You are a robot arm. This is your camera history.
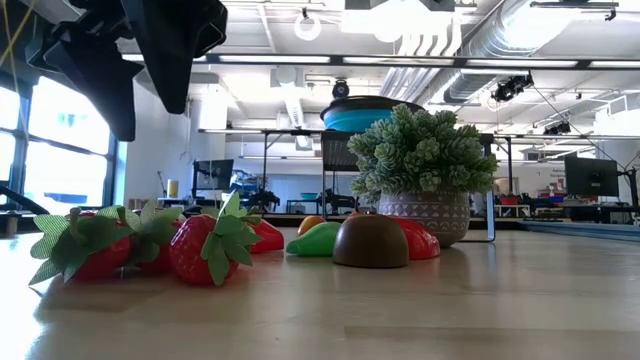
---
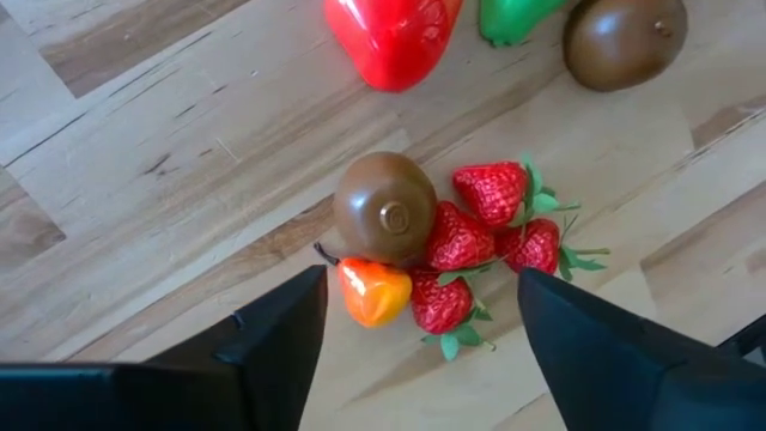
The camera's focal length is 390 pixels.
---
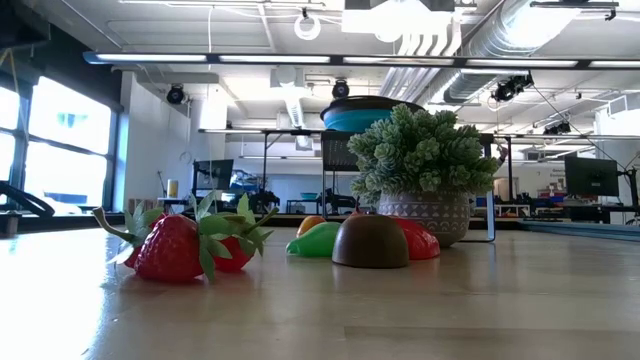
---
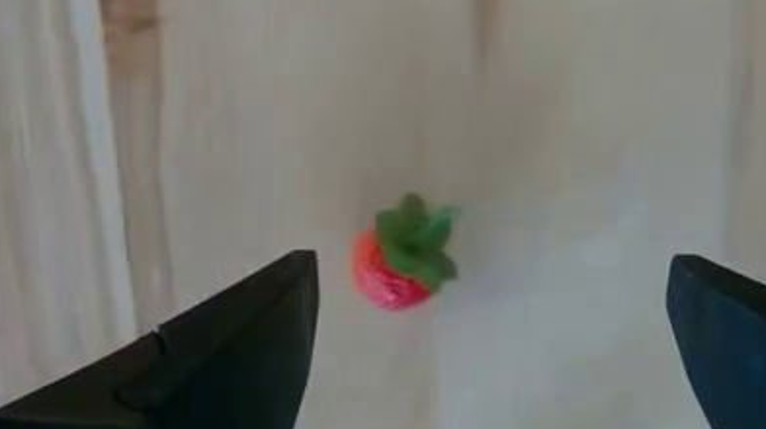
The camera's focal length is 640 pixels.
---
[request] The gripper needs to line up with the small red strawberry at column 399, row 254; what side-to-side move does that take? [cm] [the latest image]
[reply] left 1.9 centimeters
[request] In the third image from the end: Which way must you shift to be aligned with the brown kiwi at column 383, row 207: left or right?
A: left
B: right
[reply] A
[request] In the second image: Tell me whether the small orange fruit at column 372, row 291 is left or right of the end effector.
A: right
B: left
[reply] B
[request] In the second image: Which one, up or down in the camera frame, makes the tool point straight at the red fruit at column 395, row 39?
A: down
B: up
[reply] B
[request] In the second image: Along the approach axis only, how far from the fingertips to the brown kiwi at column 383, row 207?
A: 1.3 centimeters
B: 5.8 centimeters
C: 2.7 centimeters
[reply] B
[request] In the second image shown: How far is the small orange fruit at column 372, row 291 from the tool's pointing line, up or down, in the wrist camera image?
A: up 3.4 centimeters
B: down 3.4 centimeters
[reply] B
